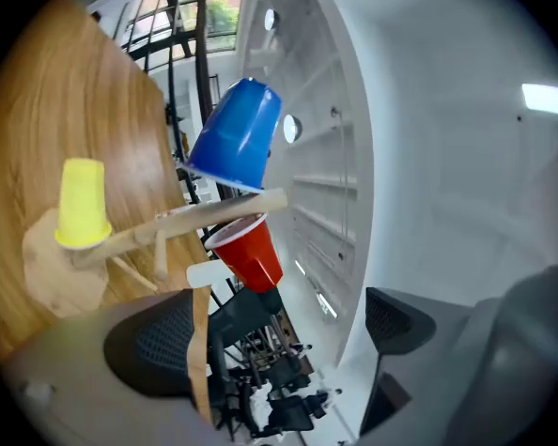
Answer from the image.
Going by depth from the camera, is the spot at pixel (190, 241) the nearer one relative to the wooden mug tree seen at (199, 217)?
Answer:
no
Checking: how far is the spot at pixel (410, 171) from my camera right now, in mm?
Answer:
1184
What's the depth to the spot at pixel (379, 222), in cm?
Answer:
124.6
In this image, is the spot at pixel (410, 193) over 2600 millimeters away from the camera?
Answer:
no
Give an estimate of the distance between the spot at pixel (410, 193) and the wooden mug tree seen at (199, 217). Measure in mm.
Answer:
2028
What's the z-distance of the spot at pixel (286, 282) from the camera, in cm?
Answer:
683.7
